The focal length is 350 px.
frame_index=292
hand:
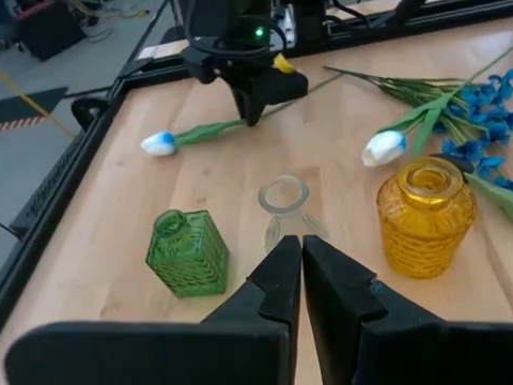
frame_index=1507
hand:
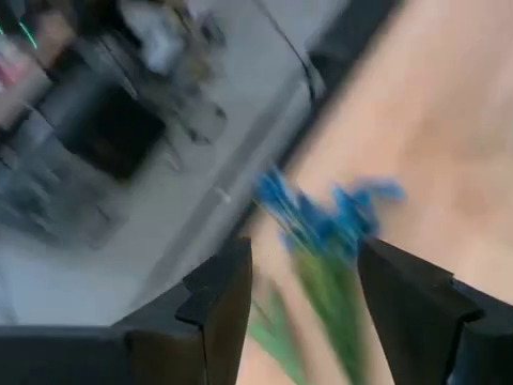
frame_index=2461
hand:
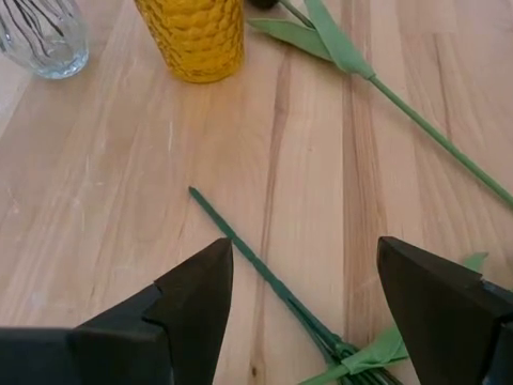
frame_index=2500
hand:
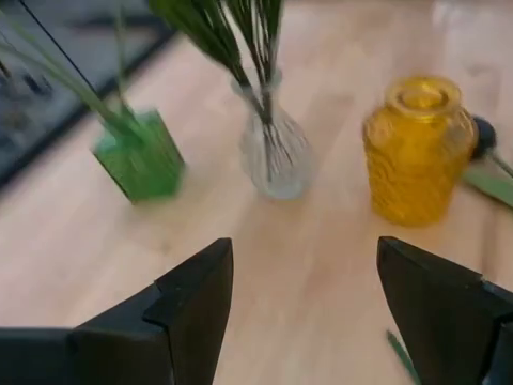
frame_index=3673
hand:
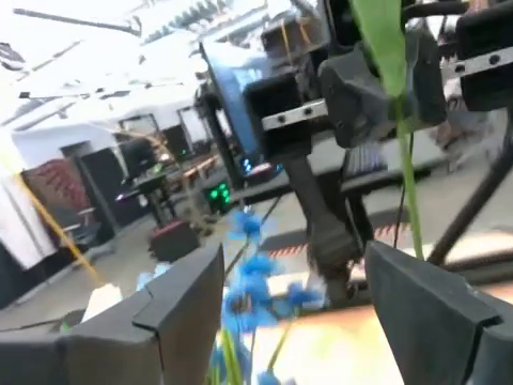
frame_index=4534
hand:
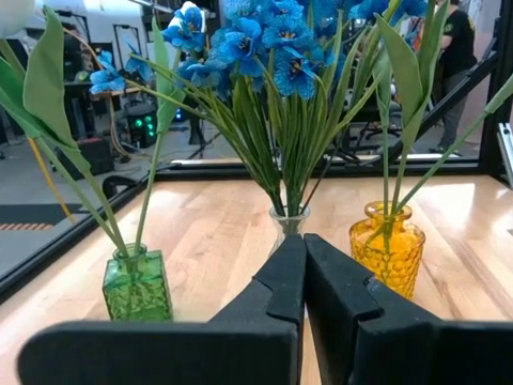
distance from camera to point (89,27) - 4.866 m
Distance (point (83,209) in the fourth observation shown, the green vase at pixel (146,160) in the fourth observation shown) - 0.105 m
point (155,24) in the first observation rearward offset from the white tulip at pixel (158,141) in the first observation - 2.895 m
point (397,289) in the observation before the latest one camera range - 0.087 m
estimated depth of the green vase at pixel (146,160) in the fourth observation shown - 0.313 m
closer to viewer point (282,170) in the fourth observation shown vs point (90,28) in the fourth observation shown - point (282,170) in the fourth observation shown
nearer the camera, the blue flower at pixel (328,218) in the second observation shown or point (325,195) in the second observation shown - the blue flower at pixel (328,218) in the second observation shown
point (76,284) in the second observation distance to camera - 2.078 m
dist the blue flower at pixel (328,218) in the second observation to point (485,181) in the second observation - 0.131 m
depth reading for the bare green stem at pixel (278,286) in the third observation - 0.187 m
